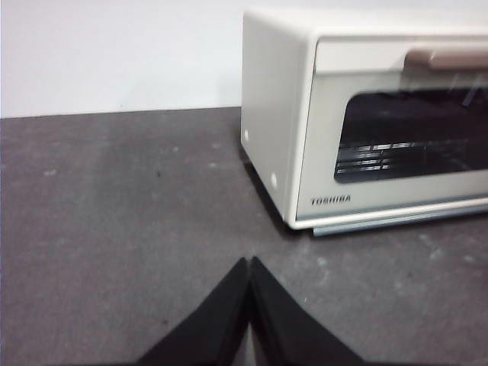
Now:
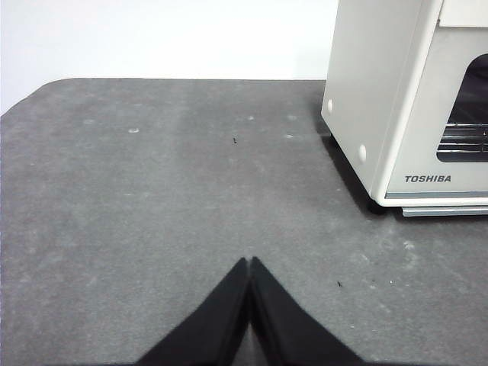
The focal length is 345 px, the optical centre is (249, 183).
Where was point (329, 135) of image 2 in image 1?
[250, 162]
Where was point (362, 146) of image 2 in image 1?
[273, 174]
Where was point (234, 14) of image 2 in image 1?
[152, 49]
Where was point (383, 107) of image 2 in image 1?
[284, 140]
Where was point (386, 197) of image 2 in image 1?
[296, 220]
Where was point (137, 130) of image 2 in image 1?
[54, 172]
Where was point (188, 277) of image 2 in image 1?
[107, 325]
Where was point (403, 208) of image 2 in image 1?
[313, 228]
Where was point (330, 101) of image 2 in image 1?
[246, 131]
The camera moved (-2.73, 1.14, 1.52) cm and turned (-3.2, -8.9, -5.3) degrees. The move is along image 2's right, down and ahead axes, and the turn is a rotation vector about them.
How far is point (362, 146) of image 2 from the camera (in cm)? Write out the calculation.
In image 1: (273, 174)
Lens distortion: small
Without the rotation = (273, 174) rotated by (3.2, 8.9, 5.3) degrees = (330, 159)
Parallax in x = 330 - 362 = -32 px
Pixels from centre = 330 - 249 = 81 px
Depth = (focal length * move right - pixels from centre * move ahead) / parallax = (345 * (-2.73) - 81 * 1.52) / (-32) = (-941.85 - 123.12) / (-32) = -1064.97 / (-32) = 33.3 cm
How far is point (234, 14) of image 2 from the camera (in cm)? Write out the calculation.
In image 1: (152, 49)
Lens distortion: small
Without the rotation = (152, 49) rotated by (3.2, 8.9, 5.3) degrees = (220, 25)
Parallax in x = 220 - 234 = -14 px
Pixels from centre = 220 - 249 = -29 px
Depth = (focal length * move right - pixels from centre * move ahead) / parallax = (345 * (-2.73) - (-29) * 1.52) / (-14) = (-941.85 - (-44.08)) / (-14) = -897.77 / (-14) = 64.1 cm
